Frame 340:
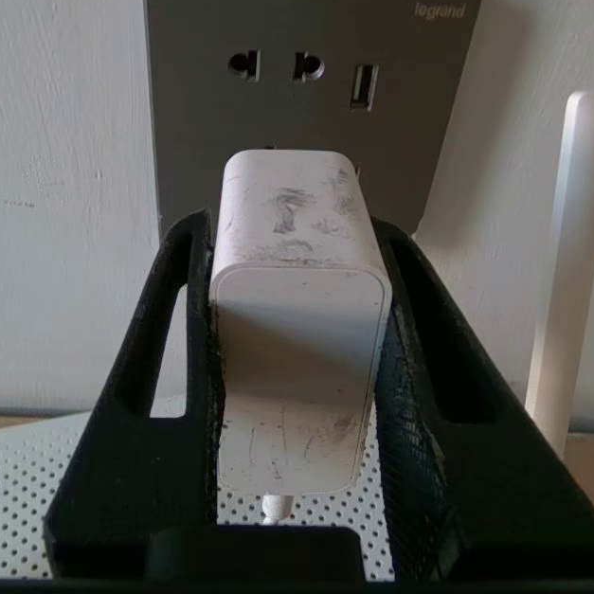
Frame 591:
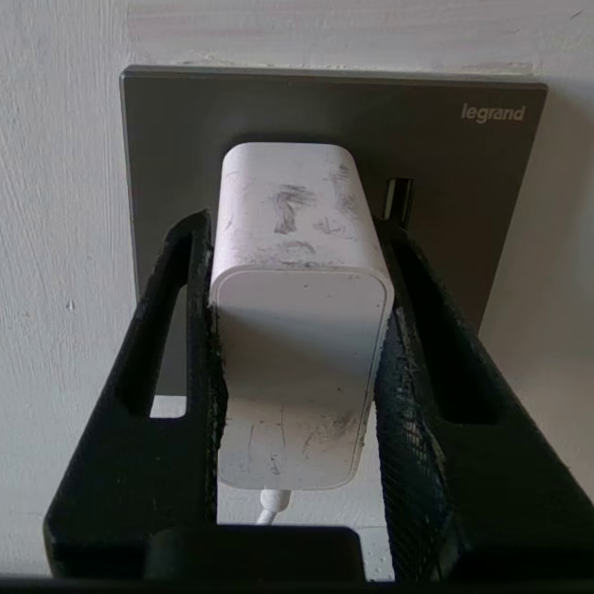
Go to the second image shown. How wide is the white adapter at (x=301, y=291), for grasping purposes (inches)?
1.1

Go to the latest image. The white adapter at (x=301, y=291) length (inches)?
2.8

